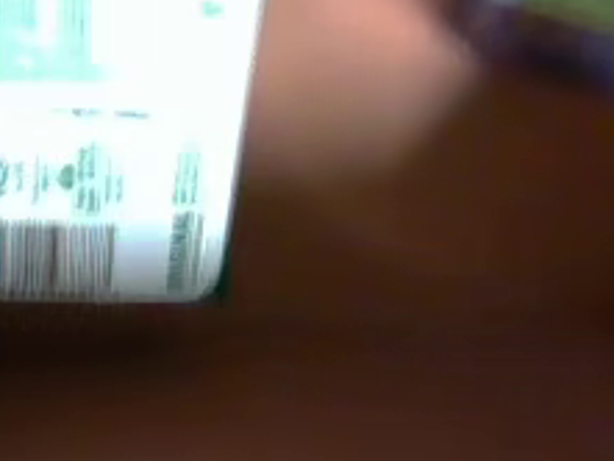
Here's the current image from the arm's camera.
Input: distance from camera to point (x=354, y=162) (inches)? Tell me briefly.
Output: Point (x=354, y=162) sits about 8.5 in away.
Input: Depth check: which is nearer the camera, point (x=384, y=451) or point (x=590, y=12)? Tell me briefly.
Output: The nearer one is point (x=590, y=12).
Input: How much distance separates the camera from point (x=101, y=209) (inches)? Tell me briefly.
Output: Roughly 7.0 in.
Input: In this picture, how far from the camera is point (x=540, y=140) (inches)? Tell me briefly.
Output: Approximately 8.9 in.
